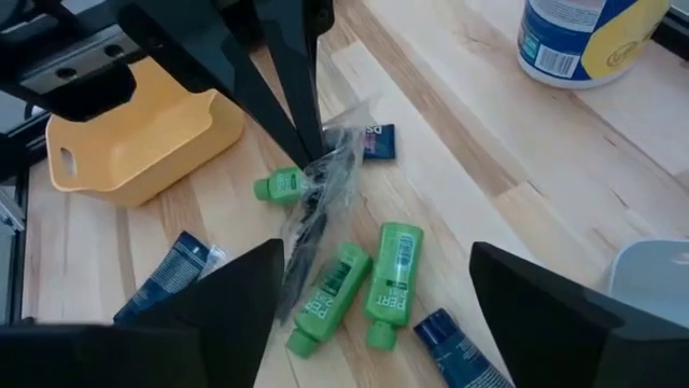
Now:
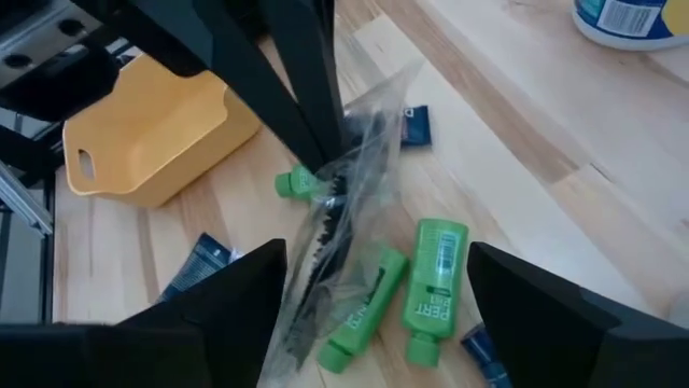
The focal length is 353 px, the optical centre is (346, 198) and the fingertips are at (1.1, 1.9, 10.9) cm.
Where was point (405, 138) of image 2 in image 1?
[372, 152]
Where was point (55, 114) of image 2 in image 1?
[79, 115]
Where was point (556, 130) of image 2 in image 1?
[500, 151]
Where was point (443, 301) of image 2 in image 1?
[400, 293]
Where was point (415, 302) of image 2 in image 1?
[375, 294]
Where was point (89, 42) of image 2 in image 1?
[118, 62]
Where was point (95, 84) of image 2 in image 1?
[116, 94]
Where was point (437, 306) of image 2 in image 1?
[395, 297]
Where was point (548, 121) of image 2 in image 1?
[495, 143]
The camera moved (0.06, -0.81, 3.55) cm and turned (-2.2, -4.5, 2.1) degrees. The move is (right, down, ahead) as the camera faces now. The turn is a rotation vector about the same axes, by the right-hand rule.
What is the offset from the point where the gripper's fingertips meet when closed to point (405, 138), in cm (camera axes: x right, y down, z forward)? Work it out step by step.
Match in image 1: (372, 152)
Lens distortion: small
Without the rotation = (372, 152) rotated by (2.2, 4.5, -2.1) degrees = (398, 136)
Shift in x = 398 - 405 = -7 px, too small to triangulate
Depth by eye: about 31.9 cm
Right of the camera = (x - centre x) * depth / focal length = (405 - 346) * 31.9 / 353 = 5.3 cm
Down from the camera = (y - centre y) * depth / focal length = (138 - 198) * 31.9 / 353 = -5.4 cm
Offset = (right, down, depth) - fingertips = (5.3, -5.4, 31.9) - (1.1, 1.9, 10.9) = (4.2, -7.3, 21.0) cm
If I closed now, would that point be between the fingertips? no
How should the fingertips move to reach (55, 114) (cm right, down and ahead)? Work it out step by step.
Match in image 1: (79, 115)
Lens distortion: small
Without the rotation = (79, 115) rotated by (2.2, 4.5, -2.1) degrees = (115, 114)
Shift in x = 115 - 55 = 60 px
Pixels from centre = 115 - 346 = -231 px
Depth = (focal length * move right - pixels from centre * move ahead) / shift = (353 * 0.06 - (-231) * 3.55) / 60 = (21.18 - (-820.05)) / 60 = 841.23 / 60 = 14.0 cm
Right of the camera: about -11.7 cm
Down from the camera: about -3.4 cm
Offset = (right, down, depth) - fingertips = (-11.7, -3.4, 14.0) - (1.1, 1.9, 10.9) = (-12.8, -5.3, 3.1) cm
If I closed now, would that point be between the fingertips? no
